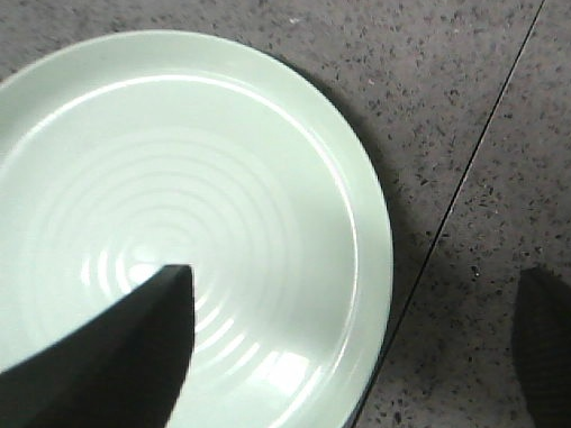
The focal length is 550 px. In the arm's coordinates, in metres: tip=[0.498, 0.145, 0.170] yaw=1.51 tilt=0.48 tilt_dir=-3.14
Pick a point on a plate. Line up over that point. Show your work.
Plate: pixel (159, 147)
Spot straight below the gripper: (361, 271)
Error right in the picture ≈ -0.087 m
Error up in the picture ≈ 0.051 m
Picture right, in the arm's axes = (cos(yaw), sin(yaw)) = (cos(1.51), sin(1.51)) = (0.061, 0.998)
Picture up, in the arm's axes = (-sin(yaw), cos(yaw)) = (-0.998, 0.061)
Move = error right · picture right + error up · picture up = -0.087 · (0.061, 0.998) + 0.051 · (-0.998, 0.061) = (-0.056, -0.084) m
Target = tip + move = (0.498, 0.145) + (-0.056, -0.084) = (0.442, 0.061) m
Length of the move = √((-0.056)² + (-0.084)²) = 0.101 m
Lined up already (within 0.02 m)? 0.101 ≥ 0.02, so no
